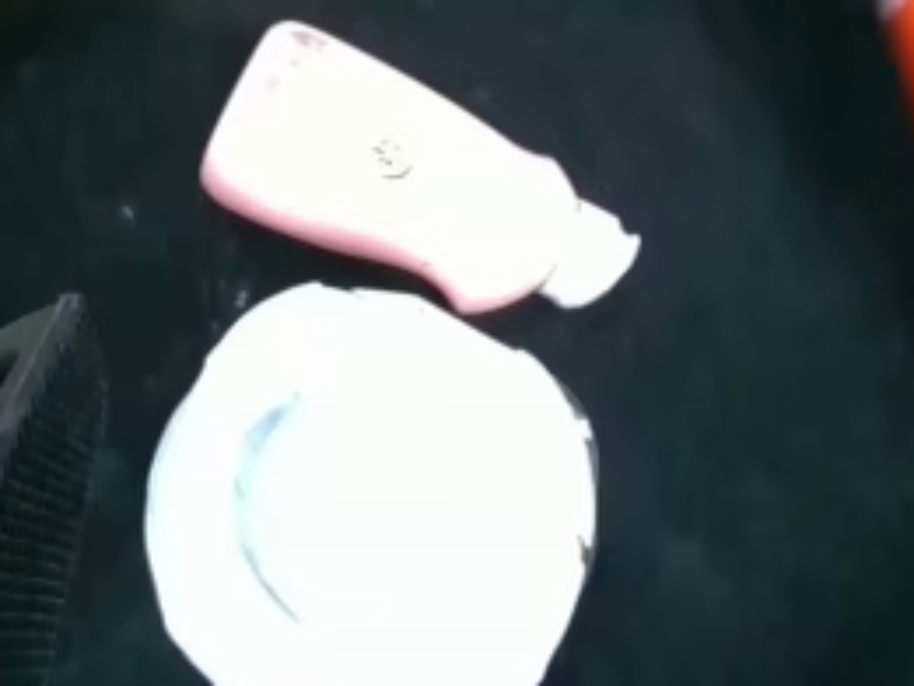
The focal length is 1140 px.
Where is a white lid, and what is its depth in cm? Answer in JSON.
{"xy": [600, 250], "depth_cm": 30.7}
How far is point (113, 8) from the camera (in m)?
0.310
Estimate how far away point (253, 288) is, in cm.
29.3
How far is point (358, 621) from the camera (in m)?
0.242
